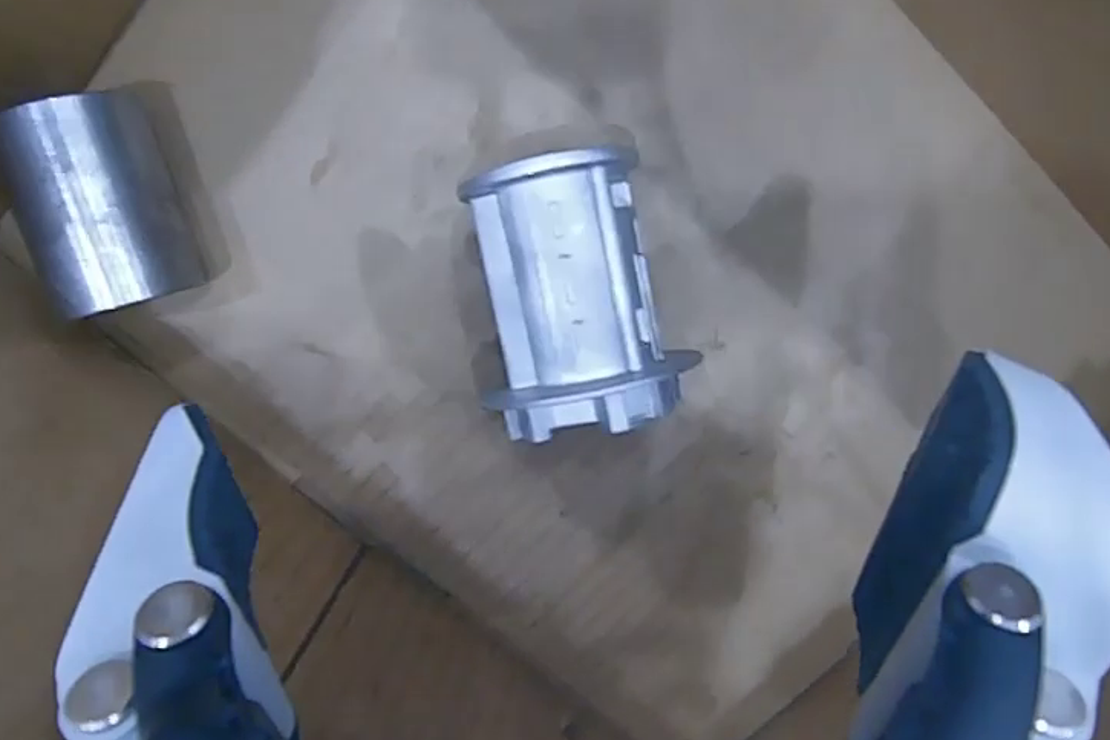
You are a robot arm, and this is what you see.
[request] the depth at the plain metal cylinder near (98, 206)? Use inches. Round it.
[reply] 7 in
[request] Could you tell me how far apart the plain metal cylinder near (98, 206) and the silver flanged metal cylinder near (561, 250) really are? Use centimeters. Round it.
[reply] 12 cm
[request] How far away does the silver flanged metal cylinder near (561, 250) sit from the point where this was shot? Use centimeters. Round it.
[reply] 17 cm
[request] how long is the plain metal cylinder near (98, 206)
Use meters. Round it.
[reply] 0.05 m
